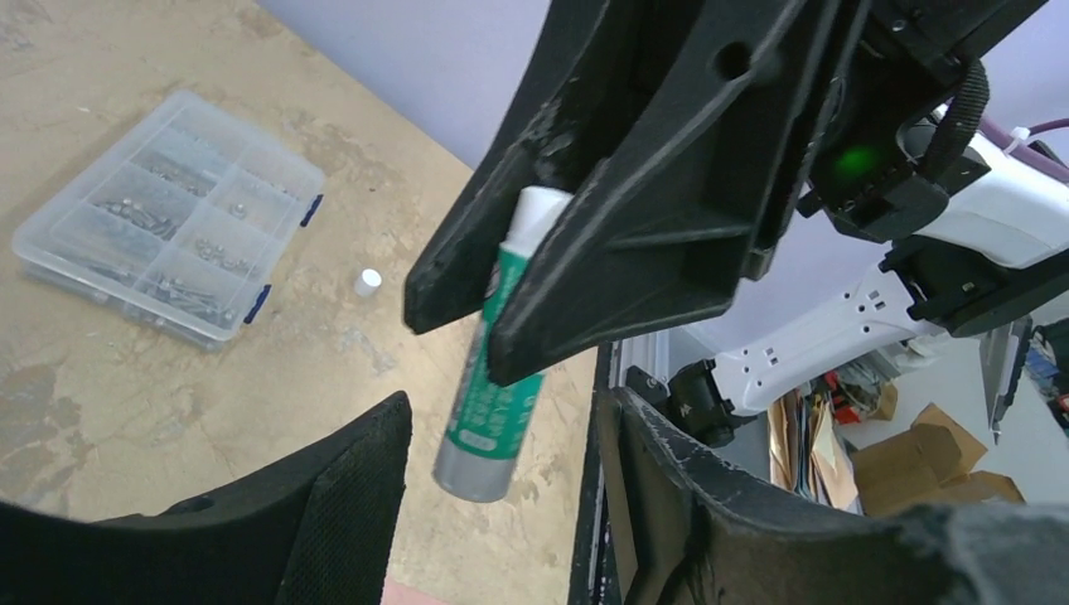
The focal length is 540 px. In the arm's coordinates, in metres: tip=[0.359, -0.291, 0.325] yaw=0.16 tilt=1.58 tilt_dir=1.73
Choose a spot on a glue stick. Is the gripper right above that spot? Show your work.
Glue stick: pixel (492, 409)
Where the gripper would land: (513, 396)
Error right in the image ≈ -0.015 m
Error up in the image ≈ -0.017 m
Image right, in the arm's axes = (cos(yaw), sin(yaw)) = (cos(0.16), sin(0.16)) = (0.987, 0.159)
Image up, in the arm's axes = (-sin(yaw), cos(yaw)) = (-0.159, 0.987)
Move = error right × image right + error up × image up = -0.015 × (0.987, 0.159) + (-0.017) × (-0.159, 0.987) = (-0.012, -0.019) m
New position = tip + move = (0.359, -0.291) + (-0.012, -0.019) = (0.347, -0.310) m
Length of the move = √((-0.012)² + (-0.019)²) = 0.022 m
Lined up (within 0.02 m)? 0.022 ≥ 0.02, so no
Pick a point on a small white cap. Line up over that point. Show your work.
Small white cap: pixel (368, 280)
Where the gripper would land: (513, 396)
Error right in the image ≈ 0.012 m, ignoring height (the point only appears left of the landing spot because of the viewpoint)
Error up in the image ≈ 0.281 m
Image right, in the arm's axes = (cos(yaw), sin(yaw)) = (cos(0.16), sin(0.16)) = (0.987, 0.159)
Image up, in the arm's axes = (-sin(yaw), cos(yaw)) = (-0.159, 0.987)
Move = error right × image right + error up × image up = 0.012 × (0.987, 0.159) + 0.281 × (-0.159, 0.987) = (-0.033, 0.279) m
New position = tip + move = (0.359, -0.291) + (-0.033, 0.279) = (0.326, -0.012) m
Length of the move = √((-0.033)² + 0.279²) = 0.281 m
Lined up before the move (within 0.02 m)? 0.281 ≥ 0.02, so no
